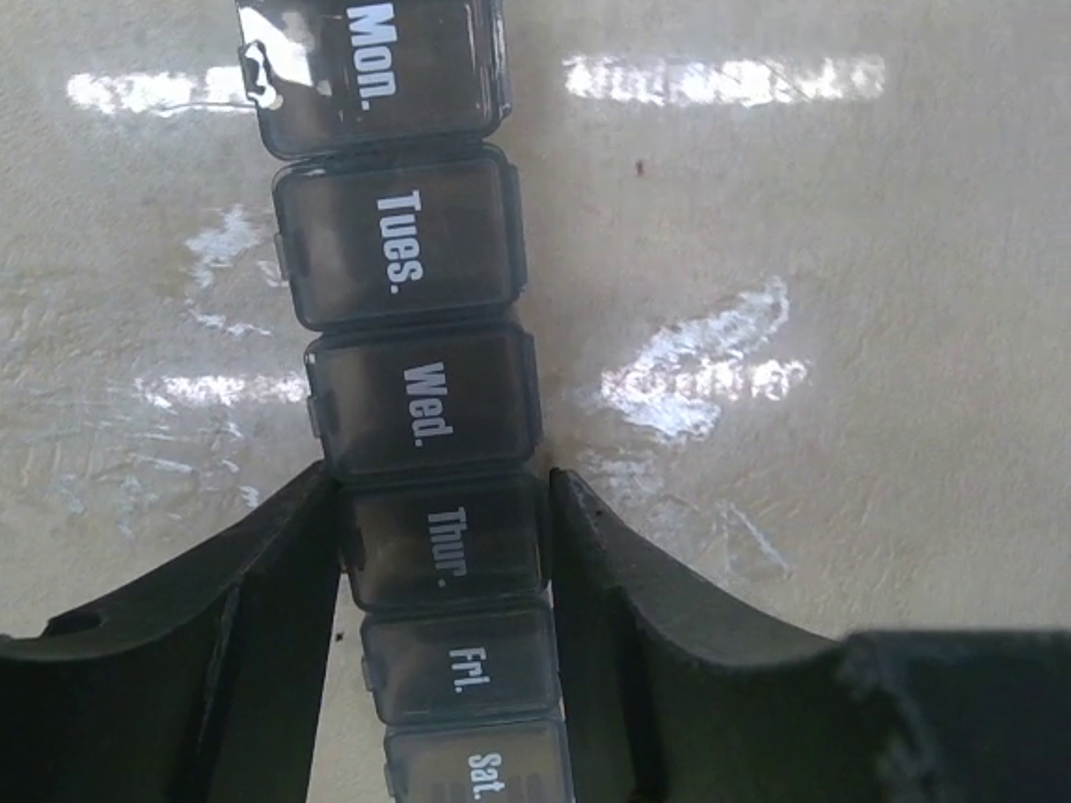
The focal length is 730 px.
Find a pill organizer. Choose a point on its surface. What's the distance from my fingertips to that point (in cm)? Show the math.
Where the fingertips would meet: at (446, 482), depth ≈ 14.8 cm
Pill organizer: at (373, 53), depth ≈ 11.1 cm
Ahead = object depth - fingertip depth = 11.1 - 14.8 = -3.7 cm
Right of the fingertips ≈ -0.9 cm
Down from the fingertips ≈ -7.2 cm
Total distance = √(ahead² + right² + down²) = √((-3.7)² + (-0.9)² + (-7.2)²) = 8.1 cm
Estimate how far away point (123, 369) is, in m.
0.15
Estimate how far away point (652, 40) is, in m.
0.13
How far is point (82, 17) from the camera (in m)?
0.13
